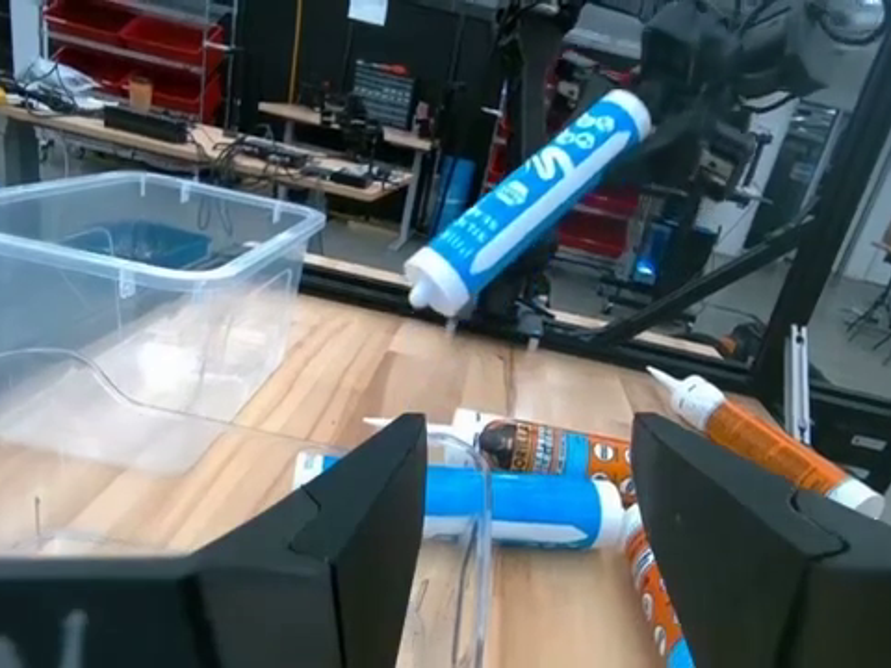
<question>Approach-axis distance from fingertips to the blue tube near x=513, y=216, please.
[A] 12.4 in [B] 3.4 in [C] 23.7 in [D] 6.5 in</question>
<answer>[A]</answer>
